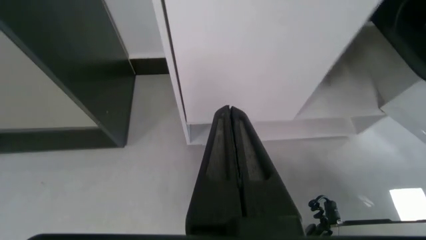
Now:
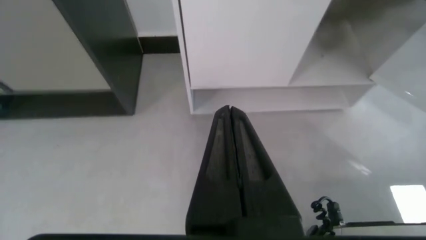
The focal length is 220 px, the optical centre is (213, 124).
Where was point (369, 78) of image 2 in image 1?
[380, 109]
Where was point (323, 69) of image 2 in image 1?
[330, 100]
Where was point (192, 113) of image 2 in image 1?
[188, 144]
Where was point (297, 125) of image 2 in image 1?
[301, 155]
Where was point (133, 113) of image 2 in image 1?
[125, 145]
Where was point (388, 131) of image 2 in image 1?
[397, 160]
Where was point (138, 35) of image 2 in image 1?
[129, 56]
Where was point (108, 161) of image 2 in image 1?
[97, 200]
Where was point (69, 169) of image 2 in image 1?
[54, 210]
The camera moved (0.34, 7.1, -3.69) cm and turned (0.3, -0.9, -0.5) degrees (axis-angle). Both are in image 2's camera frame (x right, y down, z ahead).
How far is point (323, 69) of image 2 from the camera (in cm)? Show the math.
Match in image 1: (330, 100)
Lens distortion: small
Corrected for the turn = (330, 100) rotated by (-0.3, 0.9, 0.5) degrees = (335, 102)
Parallax in y = 102 − 69 = 33 px
Pixels from centre = 102 − 124 = -22 px
Depth = (focal length × move down − pixels from centre × move ahead) / parallax = (220 × 7.1 − (-22) × (-3.69)) / 33 = (1562 − 81.18) / 33 = 1480.82 / 33 = 44.9 cm
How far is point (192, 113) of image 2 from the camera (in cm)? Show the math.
Match in image 1: (188, 144)
Lens distortion: small
Corrected for the turn = (188, 144) rotated by (-0.3, 0.9, 0.5) degrees = (191, 145)
Parallax in y = 145 − 113 = 32 px
Pixels from centre = 145 − 124 = 21 px
Depth = (focal length × move down − pixels from centre × move ahead) / parallax = (220 × 7.1 − 21 × (-3.69)) / 32 = (1562 − (-77.49)) / 32 = 1639.49 / 32 = 51.2 cm
